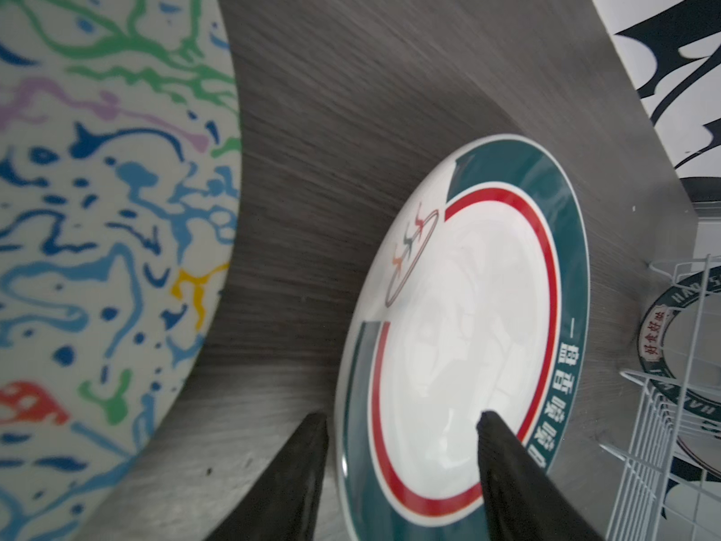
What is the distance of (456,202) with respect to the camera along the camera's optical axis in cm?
13.6

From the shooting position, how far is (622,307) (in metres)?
0.317

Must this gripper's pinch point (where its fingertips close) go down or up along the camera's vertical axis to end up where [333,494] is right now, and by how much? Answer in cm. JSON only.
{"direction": "down", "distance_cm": 4.4}

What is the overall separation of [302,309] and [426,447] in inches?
3.62

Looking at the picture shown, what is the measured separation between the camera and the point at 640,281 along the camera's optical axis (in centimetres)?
34.5

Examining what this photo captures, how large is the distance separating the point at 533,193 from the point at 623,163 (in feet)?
0.754

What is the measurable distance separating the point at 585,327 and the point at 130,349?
25.0cm

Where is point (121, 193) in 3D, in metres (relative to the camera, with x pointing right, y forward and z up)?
(-0.061, 0.086, 0.019)

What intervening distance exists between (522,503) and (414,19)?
169 millimetres

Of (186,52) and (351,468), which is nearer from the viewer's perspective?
(186,52)

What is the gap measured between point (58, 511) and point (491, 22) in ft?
0.807

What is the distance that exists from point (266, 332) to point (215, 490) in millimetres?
52

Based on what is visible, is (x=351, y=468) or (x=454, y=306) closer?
(x=351, y=468)

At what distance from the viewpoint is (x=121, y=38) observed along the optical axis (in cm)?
8.1

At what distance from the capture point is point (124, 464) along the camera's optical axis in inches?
3.46

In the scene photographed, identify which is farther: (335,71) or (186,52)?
(335,71)

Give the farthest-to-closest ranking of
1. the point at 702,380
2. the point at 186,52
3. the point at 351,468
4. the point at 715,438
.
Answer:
1. the point at 715,438
2. the point at 702,380
3. the point at 351,468
4. the point at 186,52

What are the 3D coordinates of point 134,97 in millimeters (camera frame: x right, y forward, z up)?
(-57, 84, 42)

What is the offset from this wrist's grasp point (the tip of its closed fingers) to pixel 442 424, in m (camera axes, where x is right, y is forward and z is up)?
(0.031, 0.060, -0.027)

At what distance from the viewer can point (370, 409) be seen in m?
0.121

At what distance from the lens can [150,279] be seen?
0.295 feet

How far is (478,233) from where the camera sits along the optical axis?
0.497 ft

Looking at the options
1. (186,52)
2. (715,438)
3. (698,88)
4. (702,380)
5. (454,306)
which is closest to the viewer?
(186,52)

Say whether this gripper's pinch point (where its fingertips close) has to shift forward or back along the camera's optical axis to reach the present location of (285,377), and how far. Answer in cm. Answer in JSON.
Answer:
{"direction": "forward", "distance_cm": 2.6}

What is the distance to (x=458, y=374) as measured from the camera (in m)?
0.159

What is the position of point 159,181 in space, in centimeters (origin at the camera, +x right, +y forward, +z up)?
(-5.3, 8.8, 2.3)

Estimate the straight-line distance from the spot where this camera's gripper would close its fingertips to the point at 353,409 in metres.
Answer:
0.017
